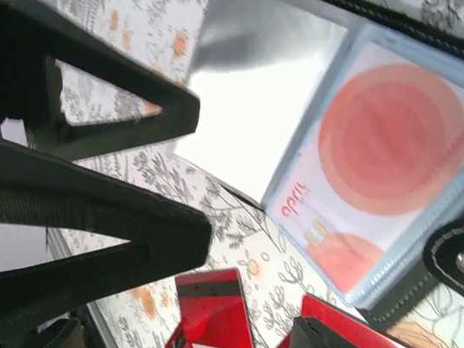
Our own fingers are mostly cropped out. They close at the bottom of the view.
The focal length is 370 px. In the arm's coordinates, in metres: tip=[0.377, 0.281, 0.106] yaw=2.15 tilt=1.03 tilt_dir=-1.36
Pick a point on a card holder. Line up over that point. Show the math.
Card holder: pixel (426, 104)
Going straight down, the gripper lands at: (388, 277)
Gap right in the picture ≈ 0.011 m
Gap up in the picture ≈ 0.063 m
Picture right, in the arm's axes = (cos(yaw), sin(yaw)) = (cos(2.15), sin(2.15)) = (-0.547, 0.837)
Picture up, in the arm's axes = (-sin(yaw), cos(yaw)) = (-0.837, -0.547)
Move = gap right · picture right + gap up · picture up = 0.011 · (-0.547, 0.837) + 0.063 · (-0.837, -0.547) = (-0.059, -0.025) m
New position = tip + move = (0.377, 0.281) + (-0.059, -0.025) = (0.318, 0.256) m
Length of the move = √((-0.059)² + (-0.025)²) = 0.064 m
Already lined up (within 0.02 m)? 0.064 ≥ 0.02, so no
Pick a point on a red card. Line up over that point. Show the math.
Red card: pixel (216, 326)
Going straight down, the gripper lands at: (388, 277)
Gap right in the picture ≈ -0.127 m
Gap up in the picture ≈ -0.072 m
Picture right, in the arm's axes = (cos(yaw), sin(yaw)) = (cos(2.15), sin(2.15)) = (-0.547, 0.837)
Picture up, in the arm's axes = (-sin(yaw), cos(yaw)) = (-0.837, -0.547)
Move = gap right · picture right + gap up · picture up = -0.127 · (-0.547, 0.837) + (-0.072) · (-0.837, -0.547) = (0.130, -0.067) m
New position = tip + move = (0.377, 0.281) + (0.130, -0.067) = (0.507, 0.214) m
Length of the move = √(0.130² + (-0.067)²) = 0.146 m
Already lined up (within 0.02 m)? 0.146 ≥ 0.02, so no
